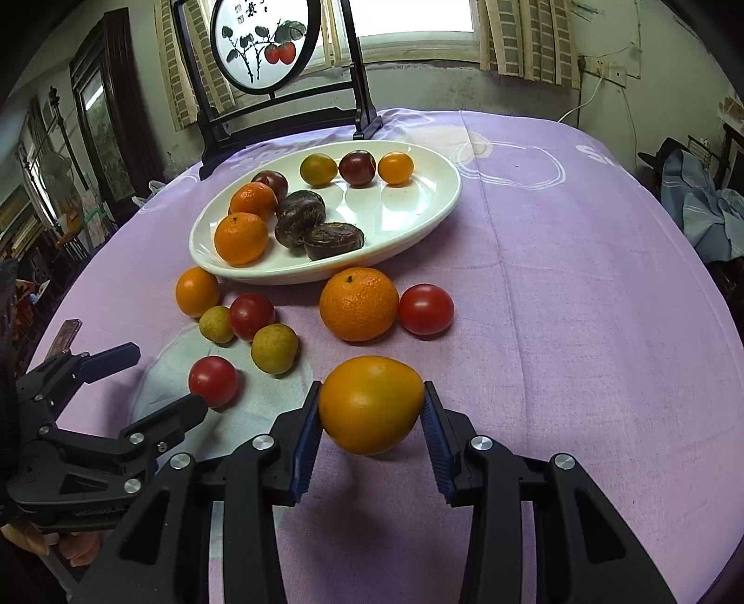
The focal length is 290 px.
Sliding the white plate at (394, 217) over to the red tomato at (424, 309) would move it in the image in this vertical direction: down.
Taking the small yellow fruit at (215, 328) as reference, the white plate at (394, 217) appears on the right side in the photo.
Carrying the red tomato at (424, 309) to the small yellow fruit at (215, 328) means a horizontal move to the left in the frame.
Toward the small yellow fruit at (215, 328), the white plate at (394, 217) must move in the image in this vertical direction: down.
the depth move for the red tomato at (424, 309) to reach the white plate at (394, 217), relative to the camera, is farther
